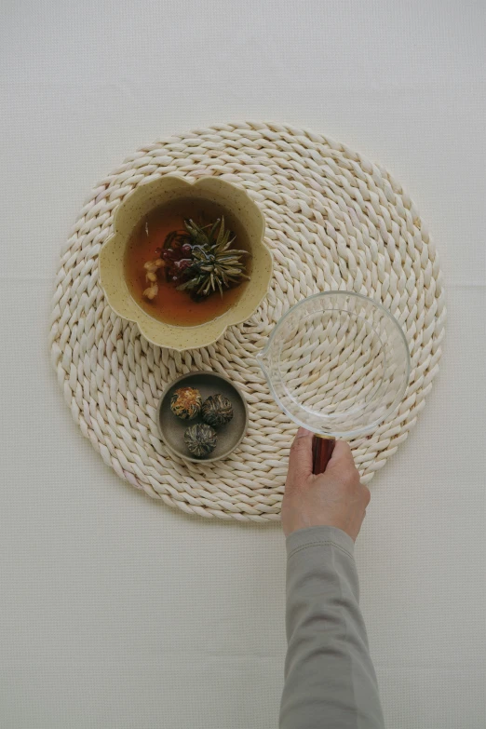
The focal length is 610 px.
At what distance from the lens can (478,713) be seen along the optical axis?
2.08ft

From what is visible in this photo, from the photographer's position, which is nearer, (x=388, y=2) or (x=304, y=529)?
(x=304, y=529)

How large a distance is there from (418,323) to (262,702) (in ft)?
1.39

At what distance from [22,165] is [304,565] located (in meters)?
0.50

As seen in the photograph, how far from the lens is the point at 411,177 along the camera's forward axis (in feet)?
2.16

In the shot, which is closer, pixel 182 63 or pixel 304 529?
pixel 304 529

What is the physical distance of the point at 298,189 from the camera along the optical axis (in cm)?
62

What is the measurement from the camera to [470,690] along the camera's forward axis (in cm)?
64

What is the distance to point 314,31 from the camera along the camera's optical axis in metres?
0.66

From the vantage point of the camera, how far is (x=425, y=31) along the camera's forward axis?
663mm

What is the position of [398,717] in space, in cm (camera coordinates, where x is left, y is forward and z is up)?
(-16, 63, -37)

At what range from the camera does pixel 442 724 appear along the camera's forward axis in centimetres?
63

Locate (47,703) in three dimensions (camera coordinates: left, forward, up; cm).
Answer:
(21, 64, -36)

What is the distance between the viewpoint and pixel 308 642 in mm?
499

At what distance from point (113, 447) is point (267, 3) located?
50cm

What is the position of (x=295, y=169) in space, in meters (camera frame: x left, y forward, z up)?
(-0.05, 0.62, 0.20)

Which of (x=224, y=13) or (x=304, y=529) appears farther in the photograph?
(x=224, y=13)

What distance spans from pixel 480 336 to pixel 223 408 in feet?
0.94

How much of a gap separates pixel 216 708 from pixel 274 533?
0.19 m

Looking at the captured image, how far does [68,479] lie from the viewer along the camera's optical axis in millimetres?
643
